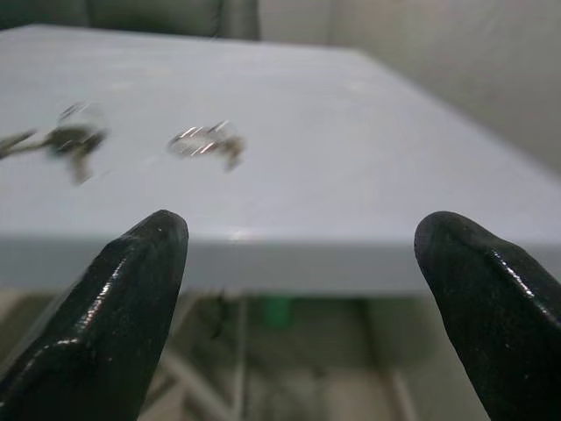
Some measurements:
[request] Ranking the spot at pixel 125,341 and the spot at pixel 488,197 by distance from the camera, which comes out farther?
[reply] spot at pixel 488,197
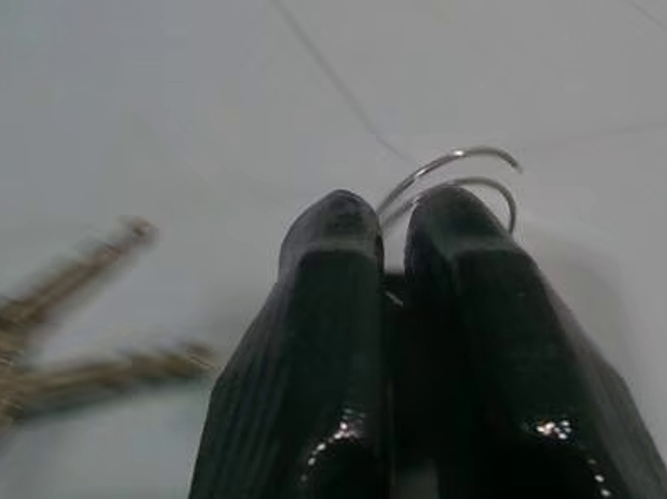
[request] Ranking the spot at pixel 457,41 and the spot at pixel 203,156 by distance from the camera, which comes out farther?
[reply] spot at pixel 457,41
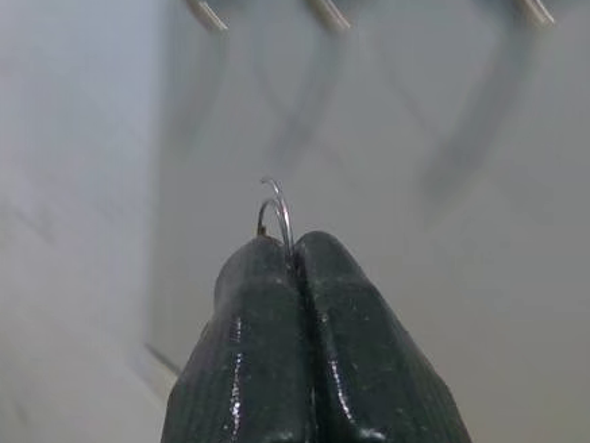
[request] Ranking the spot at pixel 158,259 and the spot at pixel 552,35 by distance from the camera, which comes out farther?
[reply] spot at pixel 158,259
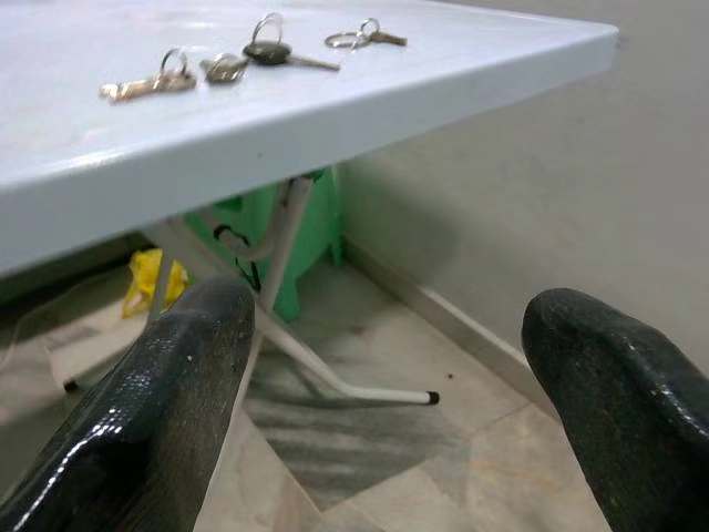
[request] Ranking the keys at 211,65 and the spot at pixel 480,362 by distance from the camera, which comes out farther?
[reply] spot at pixel 480,362
